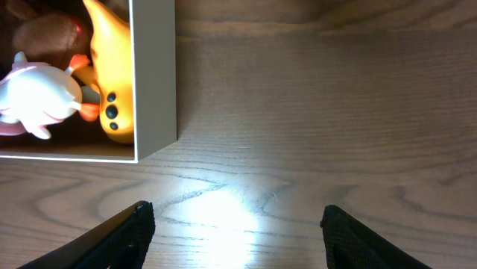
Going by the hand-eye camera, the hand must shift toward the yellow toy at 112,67 up.
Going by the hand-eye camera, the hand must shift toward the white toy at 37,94 up.
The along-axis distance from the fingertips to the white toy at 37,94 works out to 134 mm.
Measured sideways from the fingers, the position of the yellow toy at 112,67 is 127 mm to the left.
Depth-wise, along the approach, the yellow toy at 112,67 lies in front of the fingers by 176 mm.
